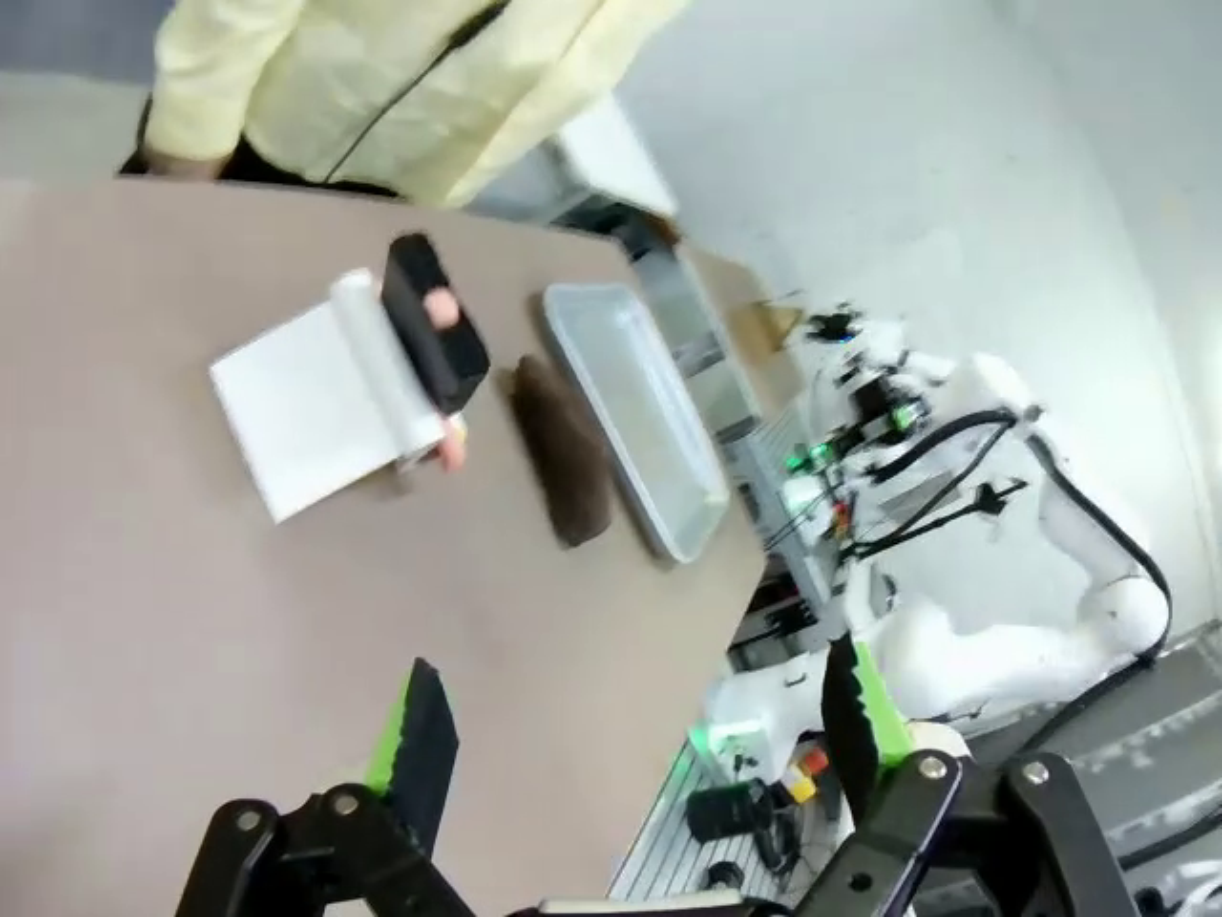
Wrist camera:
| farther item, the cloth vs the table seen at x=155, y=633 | The cloth. |
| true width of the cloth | 64 mm. |
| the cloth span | 181 mm. |
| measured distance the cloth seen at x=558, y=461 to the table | 398 mm. |
